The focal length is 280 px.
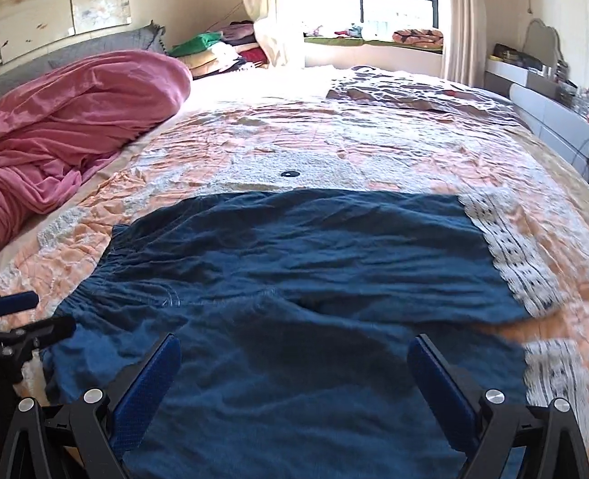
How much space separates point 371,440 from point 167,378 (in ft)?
0.426

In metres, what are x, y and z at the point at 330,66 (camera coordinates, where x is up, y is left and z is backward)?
(1.652, -0.340, -2.274)

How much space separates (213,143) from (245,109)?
0.841 feet

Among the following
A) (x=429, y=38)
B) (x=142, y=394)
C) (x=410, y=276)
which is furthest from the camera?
(x=429, y=38)

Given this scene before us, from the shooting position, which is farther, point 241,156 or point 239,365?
point 241,156

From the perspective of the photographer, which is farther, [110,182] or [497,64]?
[497,64]

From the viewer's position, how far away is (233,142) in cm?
57.1

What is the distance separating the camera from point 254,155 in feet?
1.647

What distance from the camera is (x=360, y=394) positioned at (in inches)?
6.27

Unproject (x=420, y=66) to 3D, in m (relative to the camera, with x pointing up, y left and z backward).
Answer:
(1.728, -1.224, -2.170)

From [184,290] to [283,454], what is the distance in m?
0.169

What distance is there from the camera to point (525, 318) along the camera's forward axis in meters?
0.183

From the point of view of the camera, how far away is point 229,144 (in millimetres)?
567

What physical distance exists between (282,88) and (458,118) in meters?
0.692

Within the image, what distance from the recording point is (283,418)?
0.498 feet

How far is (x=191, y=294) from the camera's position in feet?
0.788

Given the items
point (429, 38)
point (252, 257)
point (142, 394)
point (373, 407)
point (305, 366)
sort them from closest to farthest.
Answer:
point (142, 394), point (373, 407), point (305, 366), point (252, 257), point (429, 38)

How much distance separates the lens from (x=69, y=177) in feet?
1.784

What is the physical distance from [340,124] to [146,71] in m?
0.630

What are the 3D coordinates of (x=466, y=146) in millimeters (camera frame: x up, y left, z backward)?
(205, -364, -490)

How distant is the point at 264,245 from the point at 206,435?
0.188m

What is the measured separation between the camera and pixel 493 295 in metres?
0.211

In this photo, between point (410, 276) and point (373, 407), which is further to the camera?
point (410, 276)
